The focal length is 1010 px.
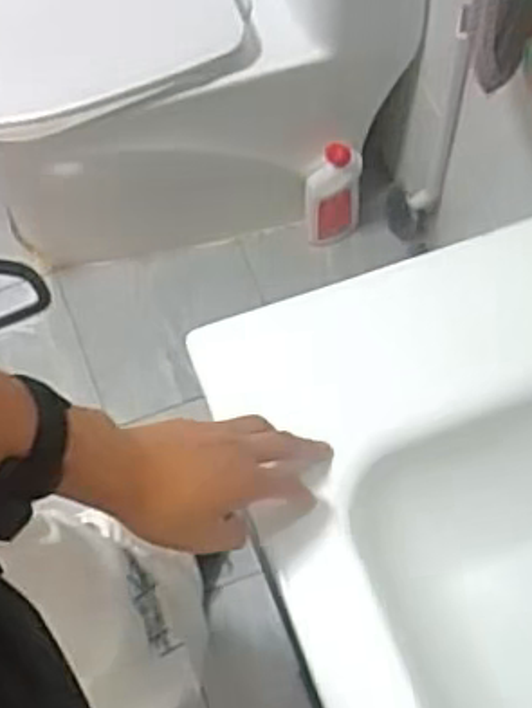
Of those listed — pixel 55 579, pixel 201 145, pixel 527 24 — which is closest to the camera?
pixel 55 579

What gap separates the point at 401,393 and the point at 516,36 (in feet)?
1.26

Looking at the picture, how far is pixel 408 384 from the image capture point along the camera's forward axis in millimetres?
793

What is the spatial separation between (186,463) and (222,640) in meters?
0.97

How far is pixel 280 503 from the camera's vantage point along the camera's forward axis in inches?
27.82

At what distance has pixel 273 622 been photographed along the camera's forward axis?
1498 mm

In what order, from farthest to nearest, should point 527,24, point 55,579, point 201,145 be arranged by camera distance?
point 201,145 > point 527,24 > point 55,579

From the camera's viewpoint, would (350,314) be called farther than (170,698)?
Yes

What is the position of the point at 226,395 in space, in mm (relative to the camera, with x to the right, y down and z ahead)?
(-30, 33, 788)

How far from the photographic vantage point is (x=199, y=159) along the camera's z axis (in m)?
1.50

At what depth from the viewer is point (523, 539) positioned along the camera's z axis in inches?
32.64

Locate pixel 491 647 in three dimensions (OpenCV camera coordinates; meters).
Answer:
(0.192, 0.251, 0.829)

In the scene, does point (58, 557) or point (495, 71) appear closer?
point (58, 557)

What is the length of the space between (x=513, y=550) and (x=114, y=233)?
1010 millimetres

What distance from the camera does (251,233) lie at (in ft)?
5.59

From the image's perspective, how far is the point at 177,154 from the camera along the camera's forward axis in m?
1.48

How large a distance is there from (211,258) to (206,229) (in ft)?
0.21

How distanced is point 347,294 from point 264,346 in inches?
2.99

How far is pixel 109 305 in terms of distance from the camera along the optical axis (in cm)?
164.4

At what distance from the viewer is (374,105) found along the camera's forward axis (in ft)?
4.92

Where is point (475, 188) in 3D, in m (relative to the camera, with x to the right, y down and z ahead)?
(0.311, -0.244, 1.516)

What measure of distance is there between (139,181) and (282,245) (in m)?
0.28

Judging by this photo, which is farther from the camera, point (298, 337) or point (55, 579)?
point (298, 337)
